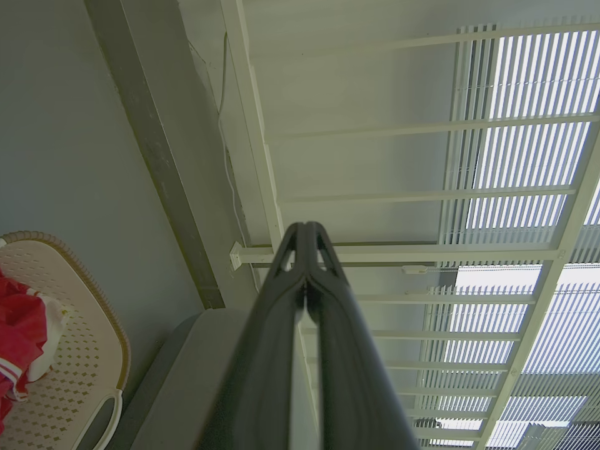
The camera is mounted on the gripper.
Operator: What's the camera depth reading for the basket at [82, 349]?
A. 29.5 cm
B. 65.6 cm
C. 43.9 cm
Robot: C
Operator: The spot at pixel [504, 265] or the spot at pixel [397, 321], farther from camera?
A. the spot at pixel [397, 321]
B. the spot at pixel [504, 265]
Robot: A
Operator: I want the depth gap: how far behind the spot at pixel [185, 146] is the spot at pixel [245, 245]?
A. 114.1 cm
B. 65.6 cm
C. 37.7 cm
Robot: C
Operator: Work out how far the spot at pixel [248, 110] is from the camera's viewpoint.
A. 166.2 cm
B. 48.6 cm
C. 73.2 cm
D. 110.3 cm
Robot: C
